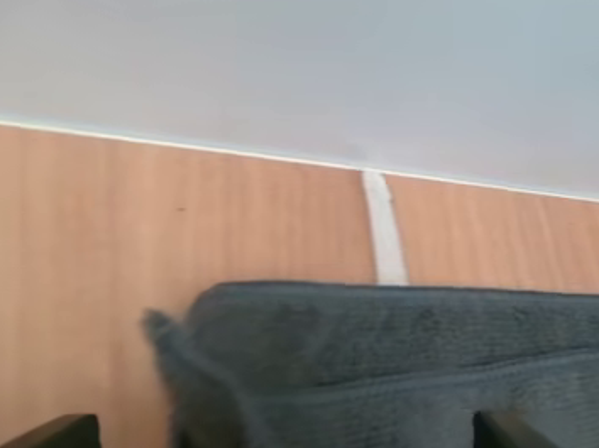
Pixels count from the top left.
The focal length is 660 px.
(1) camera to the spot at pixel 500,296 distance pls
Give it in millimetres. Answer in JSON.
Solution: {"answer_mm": 201}
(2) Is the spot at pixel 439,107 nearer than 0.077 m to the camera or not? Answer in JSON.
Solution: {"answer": false}
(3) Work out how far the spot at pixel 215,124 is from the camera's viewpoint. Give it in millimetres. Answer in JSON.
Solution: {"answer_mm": 174}
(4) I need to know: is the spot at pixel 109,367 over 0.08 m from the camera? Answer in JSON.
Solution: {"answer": true}
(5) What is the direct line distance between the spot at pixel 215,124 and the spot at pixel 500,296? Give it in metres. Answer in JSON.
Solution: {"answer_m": 0.101}
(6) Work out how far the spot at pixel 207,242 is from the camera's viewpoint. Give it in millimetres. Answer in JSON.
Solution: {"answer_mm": 171}
